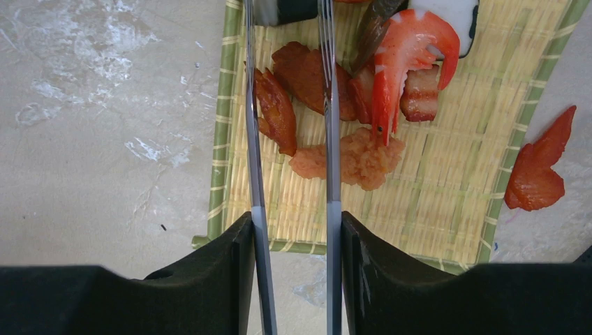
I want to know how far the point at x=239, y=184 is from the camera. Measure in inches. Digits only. 8.4
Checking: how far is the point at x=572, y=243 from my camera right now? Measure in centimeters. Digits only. 25.0
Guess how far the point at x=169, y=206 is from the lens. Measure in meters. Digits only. 0.229
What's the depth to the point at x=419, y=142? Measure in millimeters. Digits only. 214
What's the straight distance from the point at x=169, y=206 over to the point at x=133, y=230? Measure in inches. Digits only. 1.4
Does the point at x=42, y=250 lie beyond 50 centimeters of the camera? No
